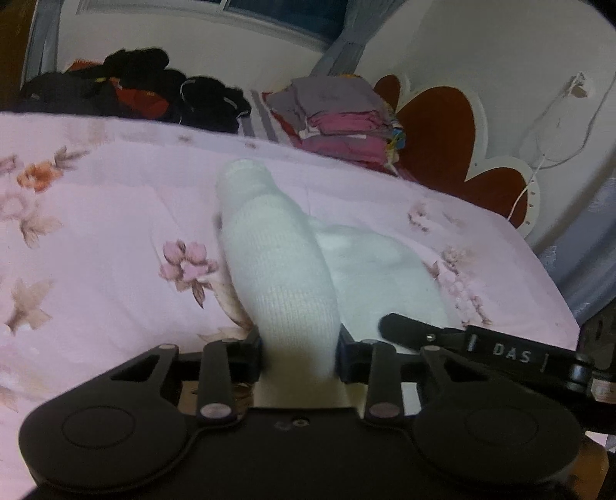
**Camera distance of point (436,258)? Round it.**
Approx. 0.42 metres

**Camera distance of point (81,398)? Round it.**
Approx. 0.05 metres

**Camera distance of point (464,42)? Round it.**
Approx. 1.08 metres

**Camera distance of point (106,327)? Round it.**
Approx. 0.16 metres

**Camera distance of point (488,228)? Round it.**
Approx. 0.66 metres

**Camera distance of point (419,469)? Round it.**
Approx. 0.04 metres

